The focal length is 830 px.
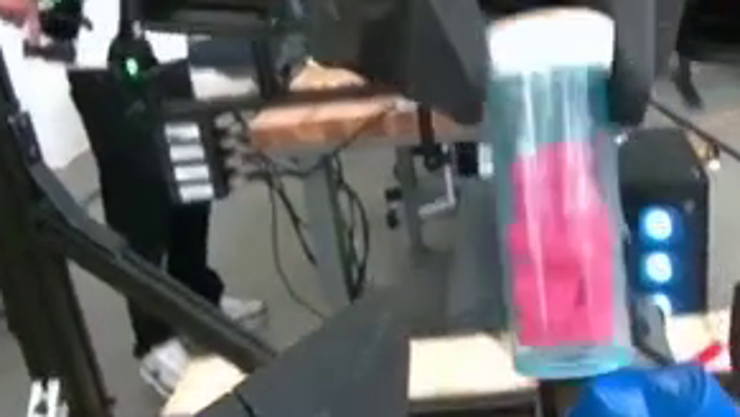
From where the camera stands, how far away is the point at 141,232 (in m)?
1.968

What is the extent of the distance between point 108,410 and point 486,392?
0.918ft

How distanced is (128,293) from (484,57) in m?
0.483

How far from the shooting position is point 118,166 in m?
1.894

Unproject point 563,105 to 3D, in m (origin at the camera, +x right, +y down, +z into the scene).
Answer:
(0.035, -0.018, 0.144)

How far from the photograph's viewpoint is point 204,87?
1849 mm

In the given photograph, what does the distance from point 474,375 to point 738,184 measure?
104.31 inches

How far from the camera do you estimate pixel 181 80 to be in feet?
5.913

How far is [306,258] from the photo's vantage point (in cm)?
190.0

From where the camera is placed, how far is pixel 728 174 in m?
3.088

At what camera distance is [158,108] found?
5.863 feet

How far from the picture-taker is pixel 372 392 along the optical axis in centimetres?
8.4

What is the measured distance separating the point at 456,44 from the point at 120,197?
6.119 feet

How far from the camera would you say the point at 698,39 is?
22.8 centimetres

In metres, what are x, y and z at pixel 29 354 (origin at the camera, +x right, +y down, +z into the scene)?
(-0.229, 0.100, 0.615)

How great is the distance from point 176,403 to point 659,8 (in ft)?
2.180

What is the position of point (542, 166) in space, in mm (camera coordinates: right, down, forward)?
(31, -8, 145)
